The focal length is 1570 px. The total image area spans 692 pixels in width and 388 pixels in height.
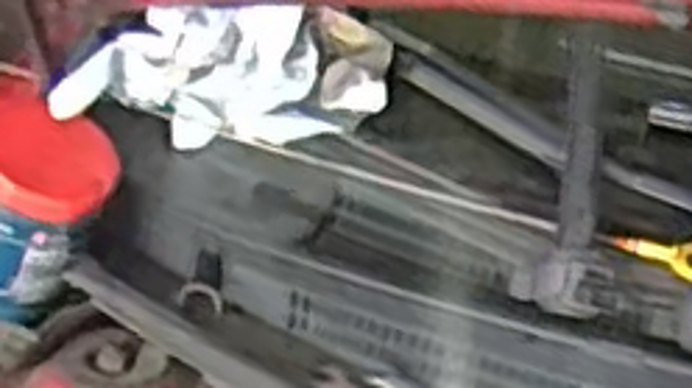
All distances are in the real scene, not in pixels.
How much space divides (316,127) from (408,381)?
202mm

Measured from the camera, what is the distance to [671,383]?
33.32 inches

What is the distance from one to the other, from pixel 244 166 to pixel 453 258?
0.19 meters

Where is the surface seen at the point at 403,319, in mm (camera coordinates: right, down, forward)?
(34, 74, 928)

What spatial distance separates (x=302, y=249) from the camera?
961mm

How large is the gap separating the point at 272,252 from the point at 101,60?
6.67 inches

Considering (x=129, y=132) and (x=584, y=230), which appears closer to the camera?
(x=584, y=230)

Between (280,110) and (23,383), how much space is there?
9.53 inches

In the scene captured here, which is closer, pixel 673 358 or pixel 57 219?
pixel 673 358

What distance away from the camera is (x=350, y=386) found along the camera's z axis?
3.055ft

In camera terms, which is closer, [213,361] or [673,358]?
[673,358]

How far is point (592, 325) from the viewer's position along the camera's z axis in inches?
35.08

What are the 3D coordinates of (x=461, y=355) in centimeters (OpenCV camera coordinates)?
(6.7, 9.4, 90.4)

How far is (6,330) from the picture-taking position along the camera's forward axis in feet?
3.28

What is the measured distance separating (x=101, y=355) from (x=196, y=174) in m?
0.14

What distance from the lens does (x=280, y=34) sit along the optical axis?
100.6 cm

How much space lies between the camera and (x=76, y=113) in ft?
3.27

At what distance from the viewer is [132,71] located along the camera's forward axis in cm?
101.8

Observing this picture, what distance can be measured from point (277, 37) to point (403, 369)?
234 millimetres

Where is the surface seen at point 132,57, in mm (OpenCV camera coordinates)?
(-136, -87, 1014)

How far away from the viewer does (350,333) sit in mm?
935
